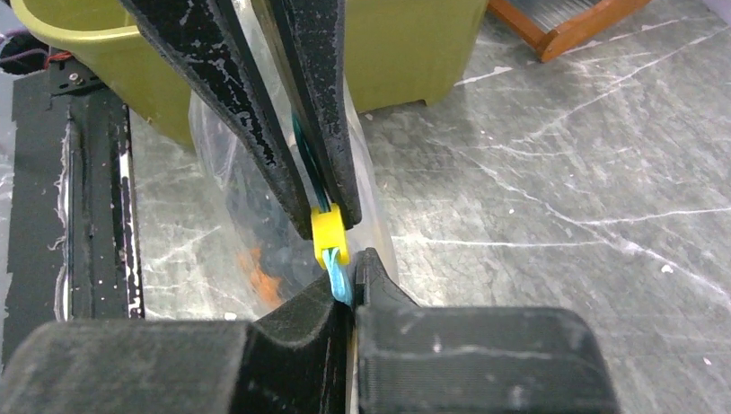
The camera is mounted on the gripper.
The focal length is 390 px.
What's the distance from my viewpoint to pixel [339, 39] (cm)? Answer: 7.7 cm
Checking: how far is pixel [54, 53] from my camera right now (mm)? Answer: 478 mm
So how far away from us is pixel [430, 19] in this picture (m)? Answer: 0.302 m
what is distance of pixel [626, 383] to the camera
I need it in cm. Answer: 30.1 cm
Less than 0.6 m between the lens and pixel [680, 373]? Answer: Yes
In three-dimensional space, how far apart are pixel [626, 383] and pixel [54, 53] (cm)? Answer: 69.3 cm
